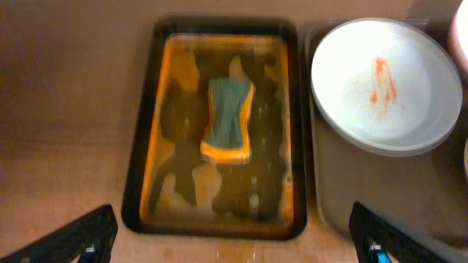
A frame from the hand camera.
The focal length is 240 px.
Say the depth of the sponge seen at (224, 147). I need it in m. Roughly is fine. Just the number.
Answer:
0.28
In which direction and by how much should the end effector translate sideways to align with the small tray seen at (192, 196) in m? Roughly is fine.
Answer:
left: 0.05
The sponge, left of the hand or right of it?
Answer:
left
